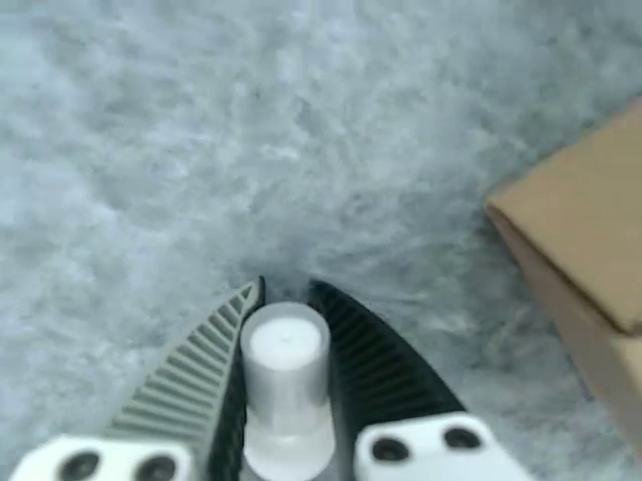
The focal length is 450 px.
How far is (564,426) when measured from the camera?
14.7cm

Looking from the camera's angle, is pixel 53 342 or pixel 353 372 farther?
pixel 53 342

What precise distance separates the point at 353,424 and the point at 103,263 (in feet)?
0.269

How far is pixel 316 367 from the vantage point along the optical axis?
9.9 centimetres

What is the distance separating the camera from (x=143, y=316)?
0.132 m

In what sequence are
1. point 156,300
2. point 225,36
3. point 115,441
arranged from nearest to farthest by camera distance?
point 115,441
point 225,36
point 156,300

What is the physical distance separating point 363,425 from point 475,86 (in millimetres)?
76

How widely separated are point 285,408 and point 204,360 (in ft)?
0.070

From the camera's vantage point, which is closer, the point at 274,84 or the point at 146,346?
the point at 274,84

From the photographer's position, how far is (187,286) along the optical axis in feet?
0.418

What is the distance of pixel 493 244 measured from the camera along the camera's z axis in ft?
0.389

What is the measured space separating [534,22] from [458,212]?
0.044 meters

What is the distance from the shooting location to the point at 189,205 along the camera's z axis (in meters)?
0.118

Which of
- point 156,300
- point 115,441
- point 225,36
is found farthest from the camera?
point 156,300

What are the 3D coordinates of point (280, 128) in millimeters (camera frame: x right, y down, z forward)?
(-9, -27, 108)

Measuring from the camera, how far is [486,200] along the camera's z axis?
0.362ft

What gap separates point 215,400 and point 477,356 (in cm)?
8.2

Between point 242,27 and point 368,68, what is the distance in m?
0.029

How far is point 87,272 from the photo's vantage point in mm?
126

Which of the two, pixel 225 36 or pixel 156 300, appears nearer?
pixel 225 36

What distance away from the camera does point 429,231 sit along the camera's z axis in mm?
118

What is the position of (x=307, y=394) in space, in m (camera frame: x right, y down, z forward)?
(-0.003, 0.034, 0.101)

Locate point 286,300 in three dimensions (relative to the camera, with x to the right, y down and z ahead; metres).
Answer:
(-0.009, 0.016, 0.128)
